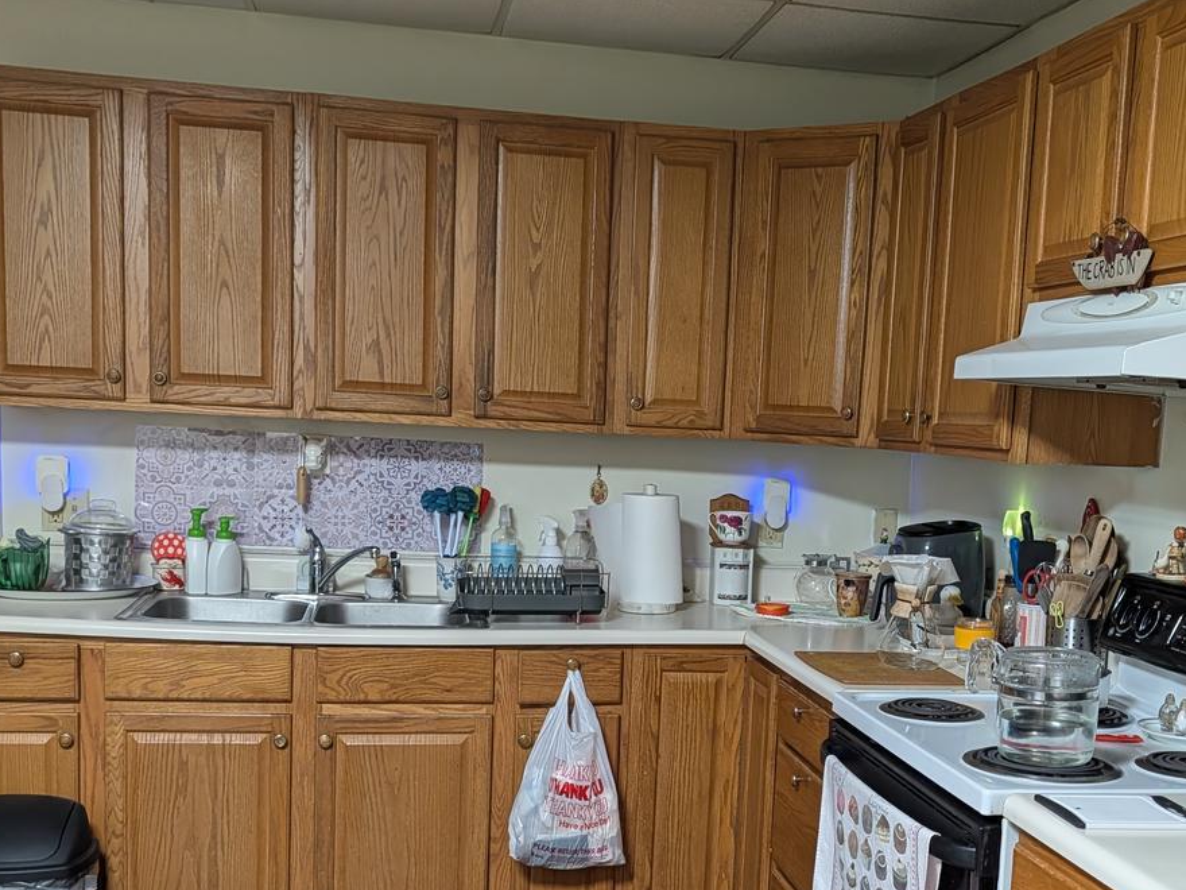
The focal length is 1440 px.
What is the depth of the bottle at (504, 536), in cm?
381.7
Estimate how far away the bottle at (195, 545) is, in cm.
380.0
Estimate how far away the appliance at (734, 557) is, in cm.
400.5
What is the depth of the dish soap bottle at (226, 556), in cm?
381.8
